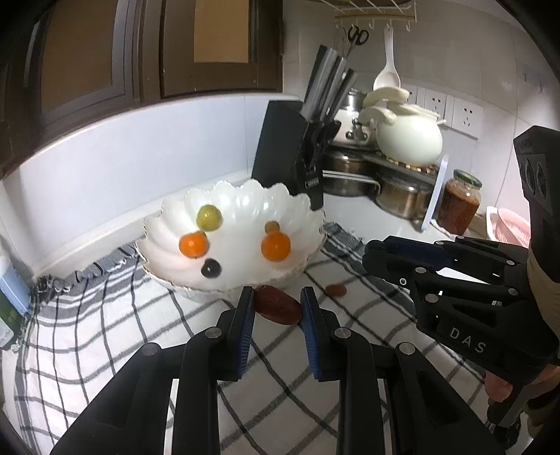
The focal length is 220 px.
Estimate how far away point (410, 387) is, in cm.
4.4
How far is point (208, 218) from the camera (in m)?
0.366
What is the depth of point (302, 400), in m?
0.169
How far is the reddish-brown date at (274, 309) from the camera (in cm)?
12.4
